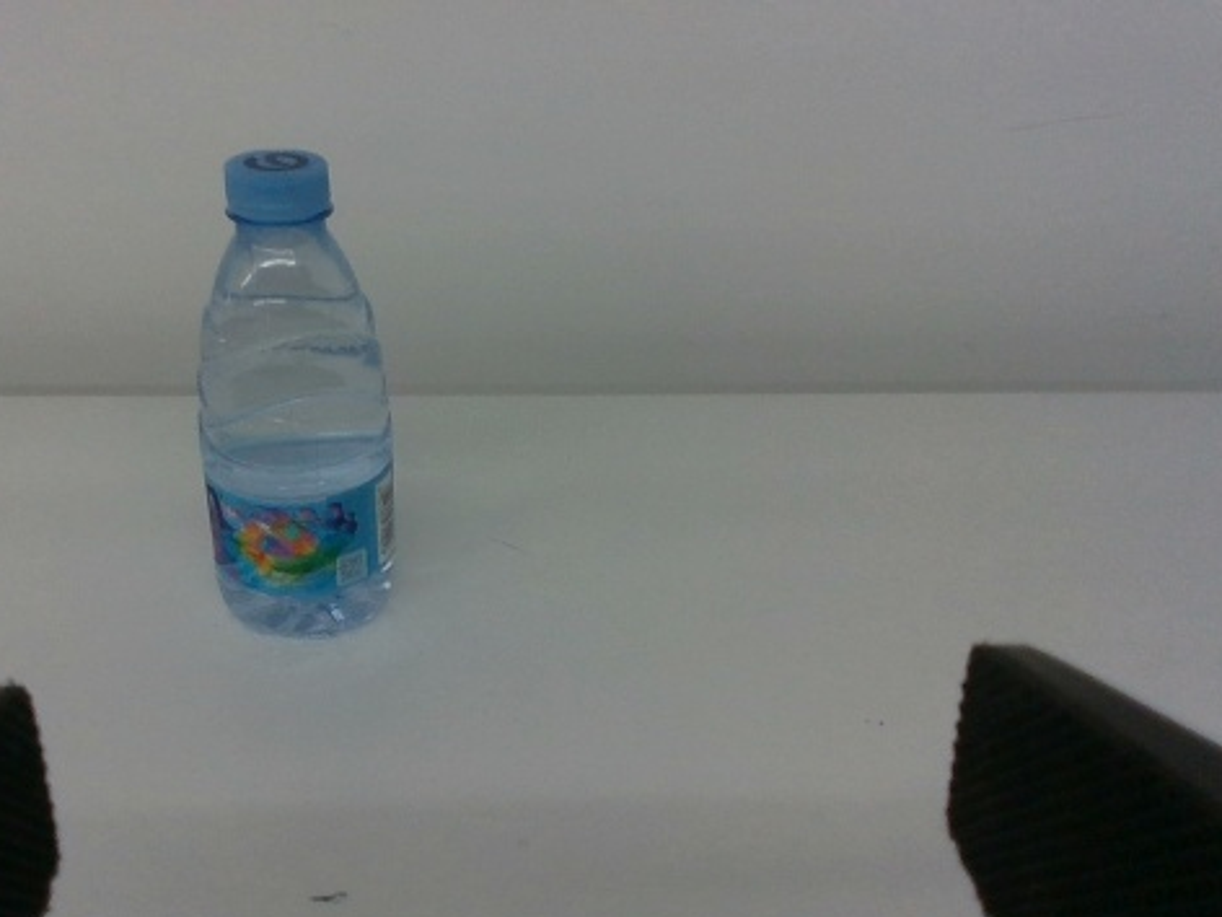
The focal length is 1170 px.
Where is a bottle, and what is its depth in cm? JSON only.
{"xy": [291, 376], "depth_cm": 36.2}
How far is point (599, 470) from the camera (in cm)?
53.9
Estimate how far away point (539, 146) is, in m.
0.583
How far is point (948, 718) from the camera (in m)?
0.396
